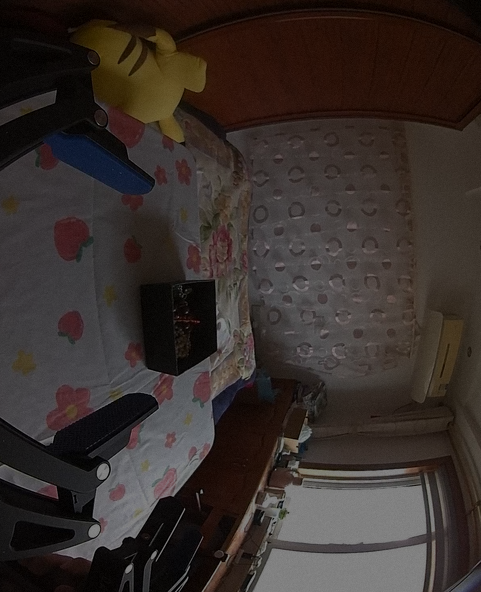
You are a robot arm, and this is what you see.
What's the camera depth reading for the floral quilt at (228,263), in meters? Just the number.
1.3

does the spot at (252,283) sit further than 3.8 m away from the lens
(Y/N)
N

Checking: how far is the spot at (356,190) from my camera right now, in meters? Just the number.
1.8

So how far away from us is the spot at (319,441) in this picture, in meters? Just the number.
1.9

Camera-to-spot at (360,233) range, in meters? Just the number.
1.9

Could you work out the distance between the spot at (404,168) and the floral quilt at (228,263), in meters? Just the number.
1.8

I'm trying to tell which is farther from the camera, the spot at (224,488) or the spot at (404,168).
spot at (404,168)

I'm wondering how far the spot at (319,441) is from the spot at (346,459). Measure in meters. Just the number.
0.3

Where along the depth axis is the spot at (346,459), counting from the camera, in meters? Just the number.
1.7

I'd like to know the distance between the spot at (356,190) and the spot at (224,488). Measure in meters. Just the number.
2.4

